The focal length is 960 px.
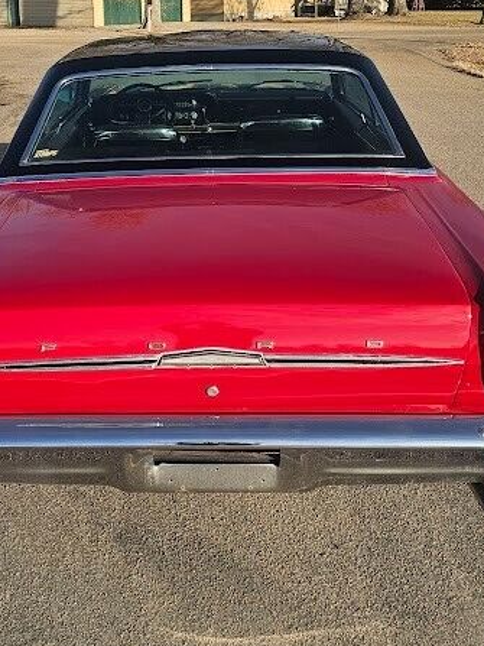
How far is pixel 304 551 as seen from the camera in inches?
123

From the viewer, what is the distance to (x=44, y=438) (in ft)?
8.43

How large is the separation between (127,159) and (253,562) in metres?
1.53

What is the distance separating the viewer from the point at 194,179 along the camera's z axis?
3448 millimetres

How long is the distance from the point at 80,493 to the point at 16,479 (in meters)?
0.82

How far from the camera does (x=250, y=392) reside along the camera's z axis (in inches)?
102

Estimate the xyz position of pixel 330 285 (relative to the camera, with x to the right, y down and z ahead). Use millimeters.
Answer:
(231, -102, 2571)

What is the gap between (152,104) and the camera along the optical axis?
170 inches

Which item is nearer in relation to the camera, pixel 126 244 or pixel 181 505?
pixel 126 244

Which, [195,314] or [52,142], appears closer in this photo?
[195,314]

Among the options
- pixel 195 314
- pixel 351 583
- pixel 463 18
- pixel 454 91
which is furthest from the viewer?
pixel 463 18

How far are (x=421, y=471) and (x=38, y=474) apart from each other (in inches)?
39.5

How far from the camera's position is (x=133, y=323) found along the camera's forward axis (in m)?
2.51

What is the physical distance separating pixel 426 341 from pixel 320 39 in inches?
91.9

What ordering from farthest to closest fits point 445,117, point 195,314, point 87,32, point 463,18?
point 463,18
point 87,32
point 445,117
point 195,314

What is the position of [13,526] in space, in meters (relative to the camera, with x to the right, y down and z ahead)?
(-0.74, 0.65, 3.21)

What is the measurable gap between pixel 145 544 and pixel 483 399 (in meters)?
1.17

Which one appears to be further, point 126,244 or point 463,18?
point 463,18

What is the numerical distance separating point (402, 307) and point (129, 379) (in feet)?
2.42

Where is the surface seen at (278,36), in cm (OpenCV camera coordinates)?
(17, -134, 442)

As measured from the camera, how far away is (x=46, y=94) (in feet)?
12.7

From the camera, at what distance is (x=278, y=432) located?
8.39 ft

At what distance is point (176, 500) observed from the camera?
3.41m
